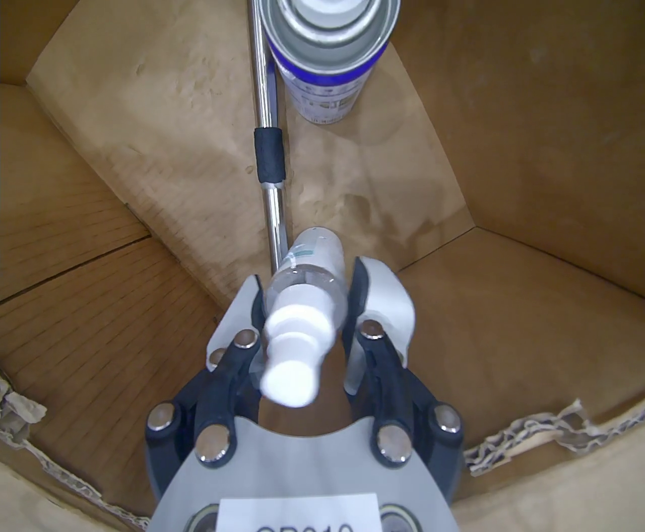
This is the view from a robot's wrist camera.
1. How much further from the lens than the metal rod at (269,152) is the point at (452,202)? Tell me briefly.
I'd say 27 mm.
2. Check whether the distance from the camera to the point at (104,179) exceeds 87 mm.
yep
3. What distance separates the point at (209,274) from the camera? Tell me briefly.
Looks like 214 mm.
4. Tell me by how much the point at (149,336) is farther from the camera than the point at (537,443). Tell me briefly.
Estimated 82 mm.
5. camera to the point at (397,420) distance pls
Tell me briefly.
Around 63 mm.
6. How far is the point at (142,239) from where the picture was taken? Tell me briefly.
I'd say 191 mm.
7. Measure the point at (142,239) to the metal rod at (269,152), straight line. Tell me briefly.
Just about 125 mm.
